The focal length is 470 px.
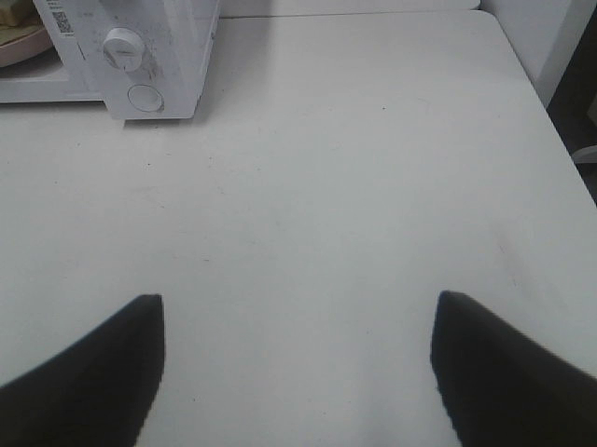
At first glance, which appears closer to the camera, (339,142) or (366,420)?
(366,420)

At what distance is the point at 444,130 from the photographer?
0.523 meters

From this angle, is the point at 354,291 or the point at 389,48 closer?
the point at 354,291

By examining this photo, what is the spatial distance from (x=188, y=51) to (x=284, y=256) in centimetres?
24.6

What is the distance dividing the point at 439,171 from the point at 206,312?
272 millimetres

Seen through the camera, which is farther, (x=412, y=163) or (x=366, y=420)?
(x=412, y=163)

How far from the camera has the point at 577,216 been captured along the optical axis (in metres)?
0.443

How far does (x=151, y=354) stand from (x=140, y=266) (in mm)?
333

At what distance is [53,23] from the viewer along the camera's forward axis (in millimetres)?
435

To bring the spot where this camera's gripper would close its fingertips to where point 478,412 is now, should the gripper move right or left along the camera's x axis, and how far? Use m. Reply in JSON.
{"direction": "right", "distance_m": 0.037}

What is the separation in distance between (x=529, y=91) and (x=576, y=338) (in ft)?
1.036

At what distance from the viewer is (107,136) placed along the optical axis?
0.535 m

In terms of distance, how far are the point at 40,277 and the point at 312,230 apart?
0.814 ft

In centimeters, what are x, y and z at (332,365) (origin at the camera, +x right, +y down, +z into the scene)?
(2.6, 12.3, 35.9)

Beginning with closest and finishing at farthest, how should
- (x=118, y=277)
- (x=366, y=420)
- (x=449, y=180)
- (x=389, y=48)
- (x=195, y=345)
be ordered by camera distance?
(x=366, y=420) → (x=195, y=345) → (x=118, y=277) → (x=449, y=180) → (x=389, y=48)

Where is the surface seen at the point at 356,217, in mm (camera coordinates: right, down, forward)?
(56, 12, 449)

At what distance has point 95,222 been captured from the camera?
1.502 ft

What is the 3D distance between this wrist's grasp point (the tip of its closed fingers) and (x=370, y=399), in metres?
0.254

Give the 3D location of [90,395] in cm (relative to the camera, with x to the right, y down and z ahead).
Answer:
(-3.5, 3.2, 8.0)

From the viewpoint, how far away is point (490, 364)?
9.1 centimetres

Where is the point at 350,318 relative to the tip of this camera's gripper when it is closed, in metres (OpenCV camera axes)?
(0.042, 0.062, 0.263)

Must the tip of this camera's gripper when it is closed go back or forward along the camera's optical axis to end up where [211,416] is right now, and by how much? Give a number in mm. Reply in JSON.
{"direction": "forward", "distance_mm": 220}

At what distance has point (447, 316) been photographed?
0.111 m

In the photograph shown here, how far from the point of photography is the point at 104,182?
0.490m

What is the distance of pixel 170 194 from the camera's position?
476 millimetres

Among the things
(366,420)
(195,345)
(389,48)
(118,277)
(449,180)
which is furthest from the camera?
(389,48)

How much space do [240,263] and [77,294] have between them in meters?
0.142
